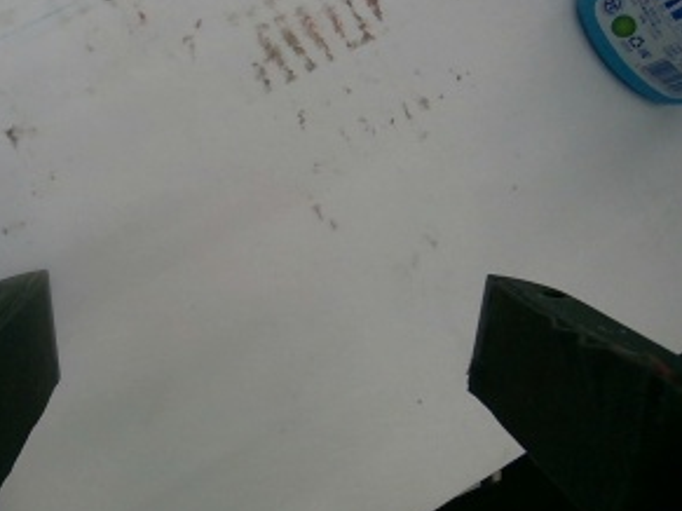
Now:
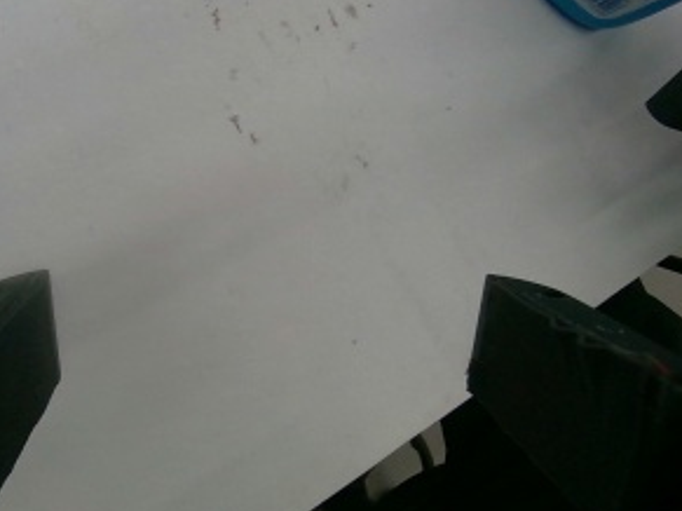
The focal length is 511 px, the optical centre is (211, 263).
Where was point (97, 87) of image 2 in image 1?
[198, 186]
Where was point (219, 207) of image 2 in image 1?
[301, 286]
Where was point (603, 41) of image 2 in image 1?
[673, 116]
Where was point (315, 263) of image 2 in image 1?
[386, 333]
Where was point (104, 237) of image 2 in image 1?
[204, 315]
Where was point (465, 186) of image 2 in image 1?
[528, 259]
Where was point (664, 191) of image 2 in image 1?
out of view
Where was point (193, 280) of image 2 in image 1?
[278, 349]
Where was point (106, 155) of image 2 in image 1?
[206, 245]
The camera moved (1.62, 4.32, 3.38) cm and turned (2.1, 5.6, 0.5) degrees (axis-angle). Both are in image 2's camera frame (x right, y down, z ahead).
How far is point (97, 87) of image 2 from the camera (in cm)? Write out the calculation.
Same point in image 1: (198, 186)
Lens distortion: small
With the camera's turn undone = (198, 186) rotated by (-2.1, -5.6, -0.5) degrees = (147, 205)
Disparity in y = 205 - 87 = 118 px
Pixels from centre = 205 - 263 = -58 px
Depth = (focal length × move down - pixels from centre × move ahead) / disparity = (511 × 4.32 - (-58) × 3.38) / 118 = (2207.52 - (-196.04)) / 118 = 2403.56 / 118 = 20.4 cm
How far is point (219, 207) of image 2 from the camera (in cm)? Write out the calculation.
Same point in image 1: (301, 286)
Lens distortion: small
With the camera's turn undone = (301, 286) rotated by (-2.1, -5.6, -0.5) degrees = (251, 304)
Disparity in y = 304 - 207 = 97 px
Pixels from centre = 304 - 263 = 41 px
Depth = (focal length × move down - pixels from centre × move ahead) / disparity = (511 × 4.32 - 41 × 3.38) / 97 = (2207.52 - 138.58) / 97 = 2068.94 / 97 = 21.3 cm
